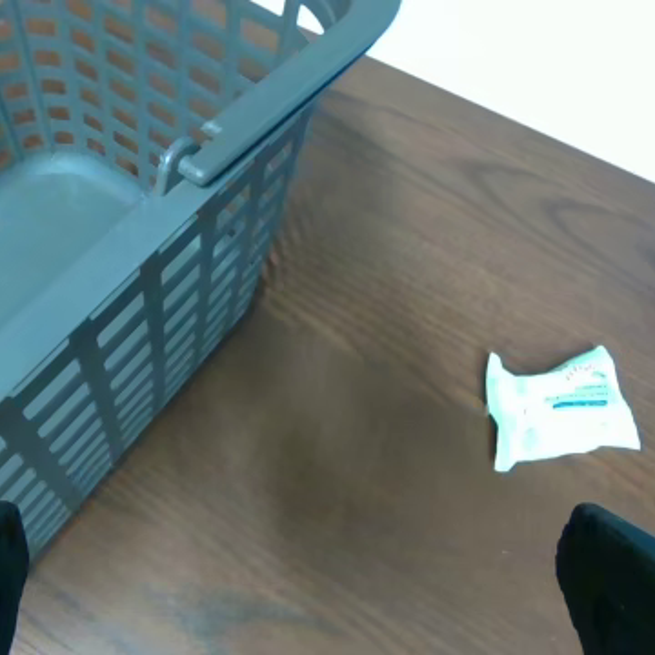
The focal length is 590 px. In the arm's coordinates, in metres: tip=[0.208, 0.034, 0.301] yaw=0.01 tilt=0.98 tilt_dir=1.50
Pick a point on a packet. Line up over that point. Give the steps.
Packet: pixel (561, 412)
Going straight down, the gripper lands at: (217, 632)
Offset right in the image ≈ 0.239 m
Offset up in the image ≈ 0.148 m
Image right, in the arm's axes = (cos(yaw), sin(yaw)) = (cos(0.01), sin(0.01)) = (1.000, 0.010)
Image up, in the arm's axes = (-sin(yaw), cos(yaw)) = (-0.010, 1.000)
Move = offset right × image right + offset up × image up = 0.239 × (1.000, 0.010) + 0.148 × (-0.010, 1.000) = (0.238, 0.150) m
Goal = tip + move = (0.208, 0.034) + (0.238, 0.150) = (0.446, 0.184) m
Distance to move = √(0.238² + 0.150²) = 0.281 m
Lined up before the move (within 0.02 m)? 0.281 ≥ 0.02, so no
